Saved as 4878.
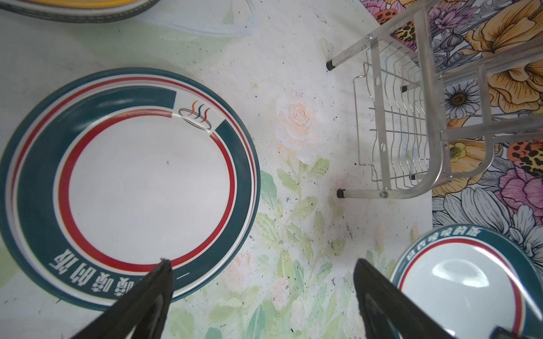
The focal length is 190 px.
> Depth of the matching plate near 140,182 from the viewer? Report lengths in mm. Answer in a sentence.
From where the picture was taken, the matching plate near 140,182 is about 181 millimetres away.
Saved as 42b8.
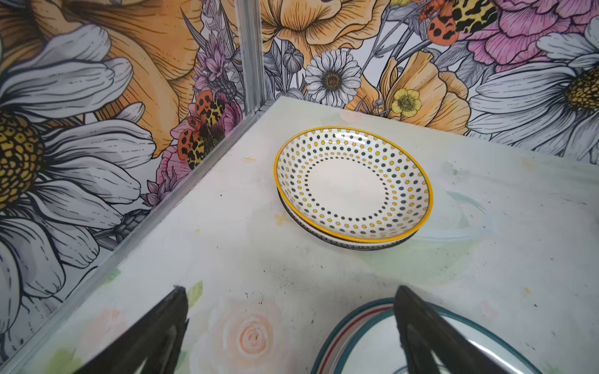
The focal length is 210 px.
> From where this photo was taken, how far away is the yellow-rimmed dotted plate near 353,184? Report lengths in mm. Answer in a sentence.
The yellow-rimmed dotted plate near 353,184 is at a depth of 304 millimetres.
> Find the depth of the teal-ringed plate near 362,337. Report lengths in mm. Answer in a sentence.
The z-distance from the camera to the teal-ringed plate near 362,337 is 174 millimetres.
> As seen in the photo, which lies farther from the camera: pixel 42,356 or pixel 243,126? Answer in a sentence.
Of pixel 42,356 and pixel 243,126, the more remote from the camera is pixel 243,126.
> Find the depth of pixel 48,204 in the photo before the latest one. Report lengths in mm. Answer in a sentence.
Pixel 48,204 in the photo before the latest one has a depth from the camera of 138 millimetres.
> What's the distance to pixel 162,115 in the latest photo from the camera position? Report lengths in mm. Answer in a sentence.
Seen from the camera, pixel 162,115 in the latest photo lies at a depth of 328 millimetres.
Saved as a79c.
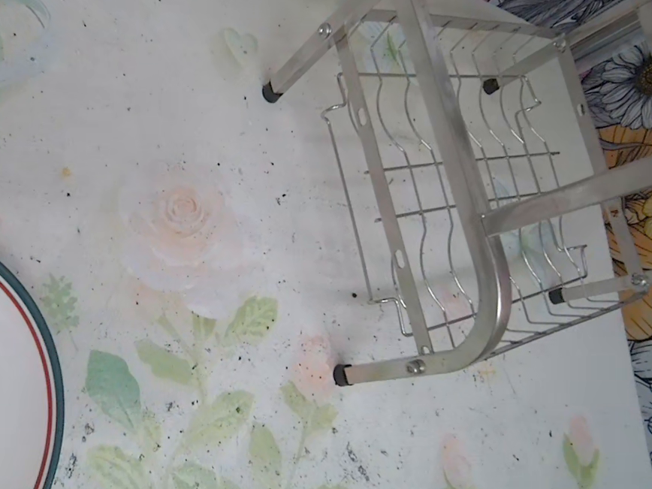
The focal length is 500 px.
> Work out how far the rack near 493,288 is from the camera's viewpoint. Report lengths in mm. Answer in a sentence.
In this image, the depth of the rack near 493,288 is roughly 308 millimetres.
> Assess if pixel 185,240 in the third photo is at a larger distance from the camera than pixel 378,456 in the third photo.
no
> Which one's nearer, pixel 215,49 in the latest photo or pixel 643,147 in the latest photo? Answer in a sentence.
In the depth comparison of pixel 215,49 in the latest photo and pixel 643,147 in the latest photo, the closer one is pixel 215,49 in the latest photo.
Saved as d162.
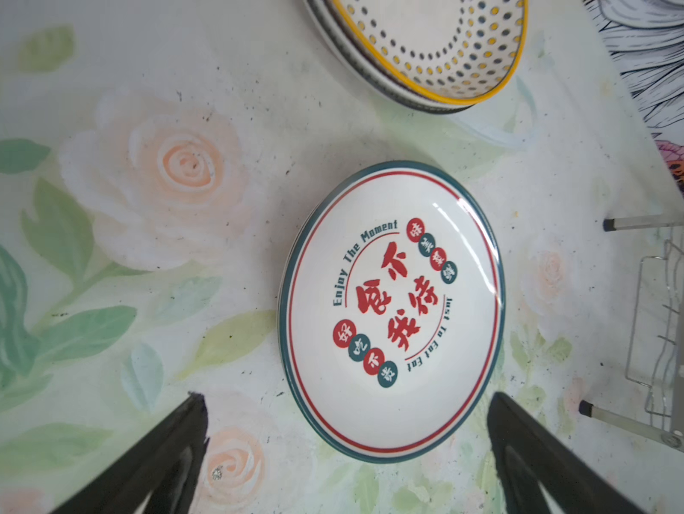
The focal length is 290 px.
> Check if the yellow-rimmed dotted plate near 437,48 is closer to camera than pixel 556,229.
yes
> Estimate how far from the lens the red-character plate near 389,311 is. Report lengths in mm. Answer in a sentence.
The red-character plate near 389,311 sits 220 millimetres from the camera.
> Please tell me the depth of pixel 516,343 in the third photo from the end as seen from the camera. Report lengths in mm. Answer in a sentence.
Pixel 516,343 in the third photo from the end sits 206 millimetres from the camera.
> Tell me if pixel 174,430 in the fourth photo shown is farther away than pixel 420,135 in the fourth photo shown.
no
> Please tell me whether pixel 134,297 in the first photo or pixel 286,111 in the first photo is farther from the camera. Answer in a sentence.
Given pixel 134,297 in the first photo and pixel 286,111 in the first photo, the farther one from the lens is pixel 286,111 in the first photo.
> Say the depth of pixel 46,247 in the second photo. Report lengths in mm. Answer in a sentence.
The photo places pixel 46,247 in the second photo at a depth of 230 millimetres.
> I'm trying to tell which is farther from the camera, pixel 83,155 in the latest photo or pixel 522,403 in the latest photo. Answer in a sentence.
In terms of distance to the camera, between pixel 83,155 in the latest photo and pixel 522,403 in the latest photo the larger belongs to pixel 522,403 in the latest photo.
